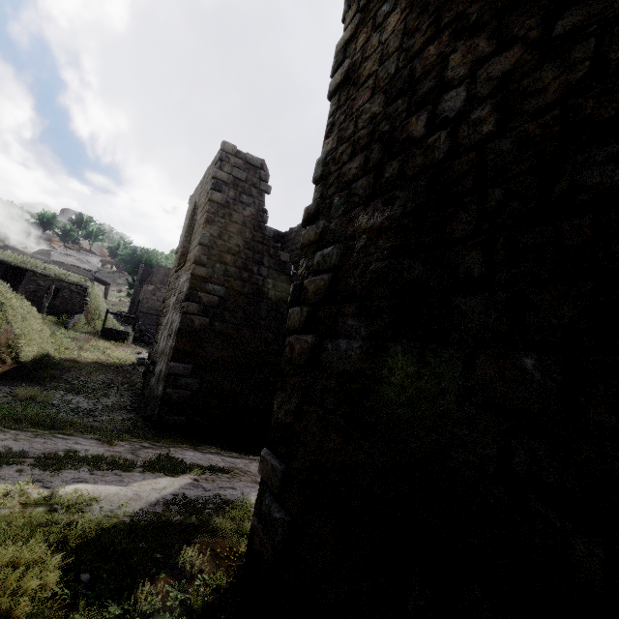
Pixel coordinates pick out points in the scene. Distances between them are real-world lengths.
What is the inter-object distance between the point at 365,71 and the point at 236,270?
322 inches

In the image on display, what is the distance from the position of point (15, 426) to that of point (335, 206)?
795cm

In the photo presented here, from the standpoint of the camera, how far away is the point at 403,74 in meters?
3.71

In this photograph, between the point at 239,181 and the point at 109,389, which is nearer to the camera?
the point at 239,181

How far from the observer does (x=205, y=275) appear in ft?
36.0

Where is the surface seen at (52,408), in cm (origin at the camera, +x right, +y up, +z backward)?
(-740, -286, -892)

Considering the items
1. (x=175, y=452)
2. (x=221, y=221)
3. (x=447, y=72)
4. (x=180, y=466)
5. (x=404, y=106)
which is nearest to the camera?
(x=447, y=72)

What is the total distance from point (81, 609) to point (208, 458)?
203 inches

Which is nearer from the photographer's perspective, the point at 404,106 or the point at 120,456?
the point at 404,106

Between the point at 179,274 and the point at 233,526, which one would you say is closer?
the point at 233,526

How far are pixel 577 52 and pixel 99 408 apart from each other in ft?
43.9

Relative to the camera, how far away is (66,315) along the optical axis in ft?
72.9

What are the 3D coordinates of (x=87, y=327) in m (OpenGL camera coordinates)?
(-16.07, -1.30, -22.41)

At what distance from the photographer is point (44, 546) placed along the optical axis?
11.7ft

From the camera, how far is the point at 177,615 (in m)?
3.38

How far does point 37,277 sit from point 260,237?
64.7 ft

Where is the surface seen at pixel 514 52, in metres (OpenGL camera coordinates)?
(1.64, 2.06, -2.48)

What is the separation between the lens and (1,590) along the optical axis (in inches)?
116

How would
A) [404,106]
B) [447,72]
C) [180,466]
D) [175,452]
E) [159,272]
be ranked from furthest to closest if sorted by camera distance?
[159,272] > [175,452] > [180,466] > [404,106] > [447,72]

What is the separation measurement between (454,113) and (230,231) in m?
9.76

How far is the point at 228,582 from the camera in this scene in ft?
13.0

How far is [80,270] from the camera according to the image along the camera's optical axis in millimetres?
40812

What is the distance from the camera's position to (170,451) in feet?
24.0
